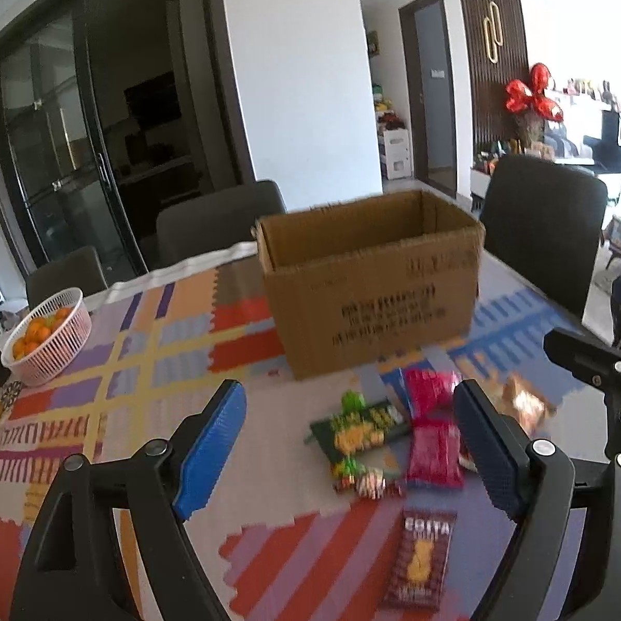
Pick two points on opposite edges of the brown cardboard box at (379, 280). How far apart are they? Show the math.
True span ≈ 19.9 cm
Opposite edges: (362, 199), (394, 351)
Span in pixels = √((394 - 362)² + (351 - 199)²) = 155 px
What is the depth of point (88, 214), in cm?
123.3
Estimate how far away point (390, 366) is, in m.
0.368
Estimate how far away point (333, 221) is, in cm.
41.0
